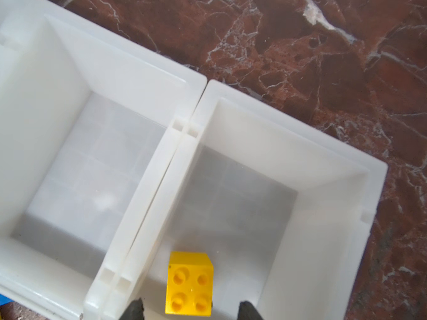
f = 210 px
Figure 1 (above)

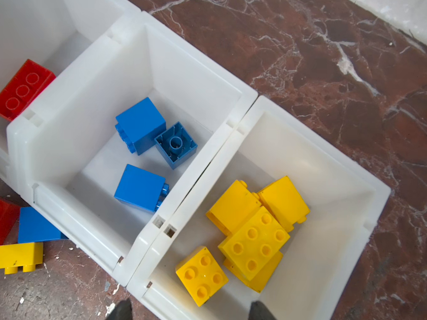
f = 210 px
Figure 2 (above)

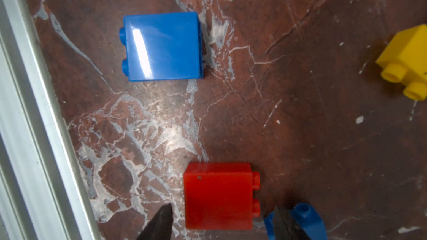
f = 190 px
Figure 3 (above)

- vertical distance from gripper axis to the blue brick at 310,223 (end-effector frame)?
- down by 1.4cm
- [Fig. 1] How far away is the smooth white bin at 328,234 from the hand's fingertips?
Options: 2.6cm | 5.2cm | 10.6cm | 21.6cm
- 10.6cm
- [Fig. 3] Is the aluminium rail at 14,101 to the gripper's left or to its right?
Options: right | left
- left
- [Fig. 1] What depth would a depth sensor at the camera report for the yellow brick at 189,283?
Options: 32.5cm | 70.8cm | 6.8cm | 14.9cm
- 14.9cm
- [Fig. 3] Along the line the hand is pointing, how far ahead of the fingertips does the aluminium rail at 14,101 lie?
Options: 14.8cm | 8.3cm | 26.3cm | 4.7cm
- 4.7cm
